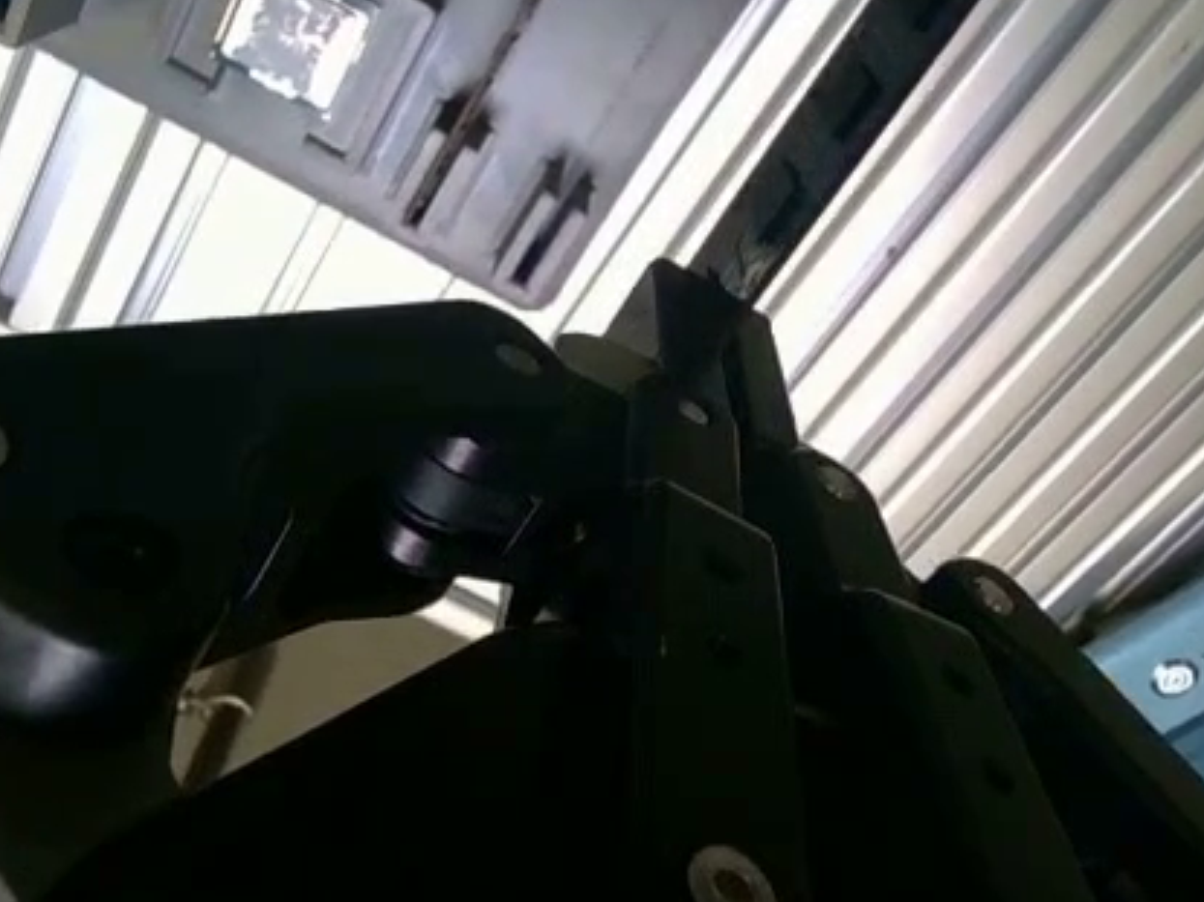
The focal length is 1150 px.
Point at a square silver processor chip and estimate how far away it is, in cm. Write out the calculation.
Position in the image: (297, 30)
Edges: (235, 0), (353, 63)
Apparent size = √((353 − 235)² + (63 − 0)²) = 134 px
Real size ≈ 3.5 cm
Depth = focal length × real size ÷ apparent size = 1150 × 3.5 ÷ 134 = 30.0 cm
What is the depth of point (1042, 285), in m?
0.371
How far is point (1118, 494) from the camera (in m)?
0.410
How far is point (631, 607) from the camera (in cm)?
8.3
